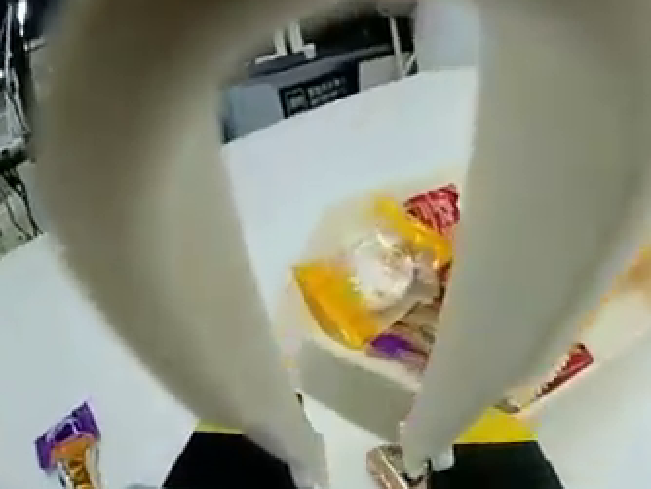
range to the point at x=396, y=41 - 2.29 m.
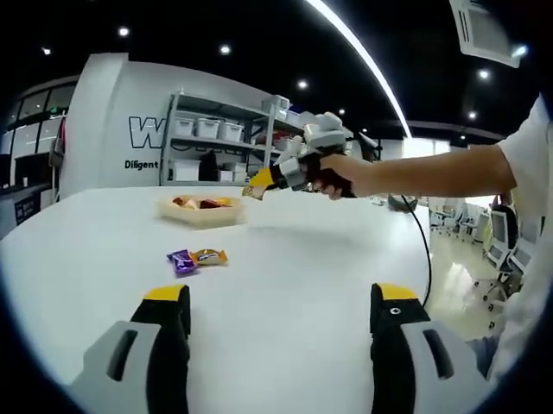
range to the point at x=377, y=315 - 0.07 m.
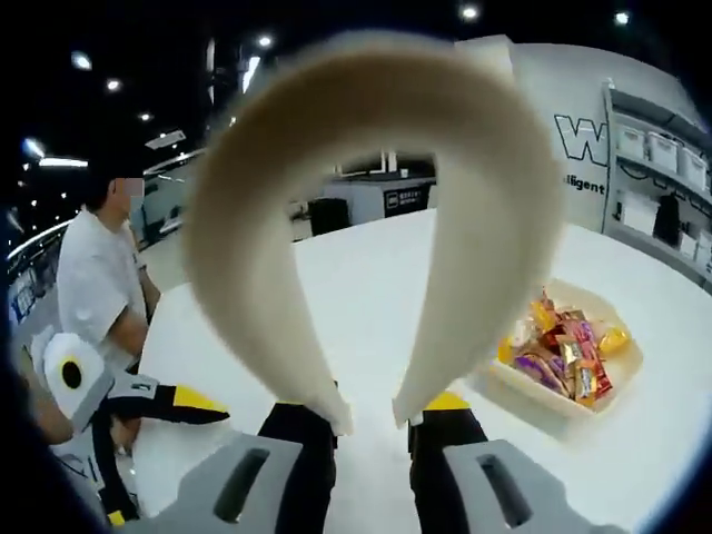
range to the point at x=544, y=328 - 0.17 m.
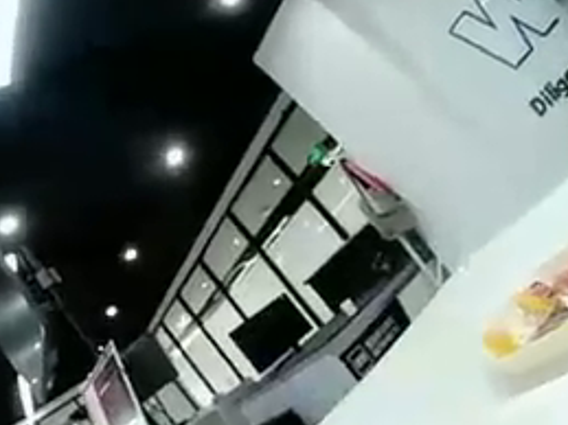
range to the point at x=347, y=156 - 3.24 m.
